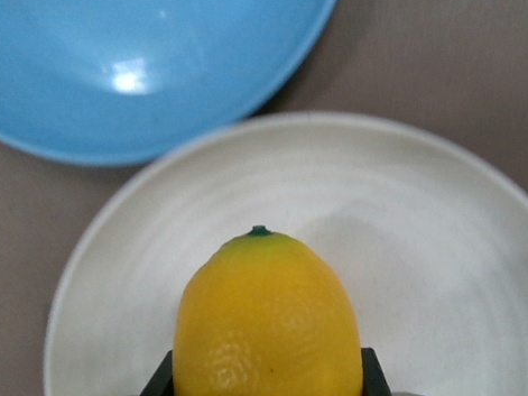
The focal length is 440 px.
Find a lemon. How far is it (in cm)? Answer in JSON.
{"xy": [268, 359], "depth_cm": 11.5}
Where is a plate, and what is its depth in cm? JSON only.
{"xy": [474, 300], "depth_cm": 17.5}
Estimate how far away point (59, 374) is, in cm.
17.4
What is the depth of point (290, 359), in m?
0.116
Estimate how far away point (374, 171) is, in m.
0.168
